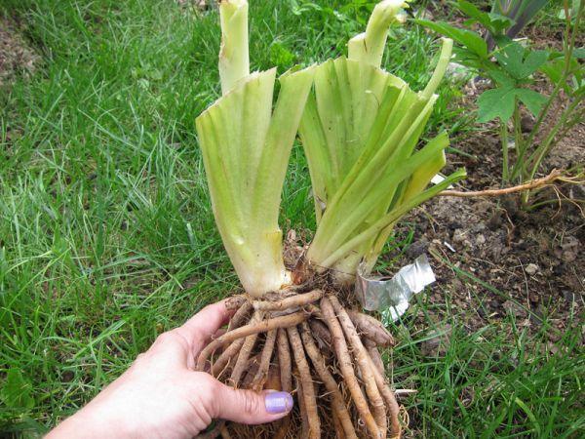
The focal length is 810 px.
Could you tell me how long the green stalk located at column 392, row 218 is in the real world? Round it.
5 inches
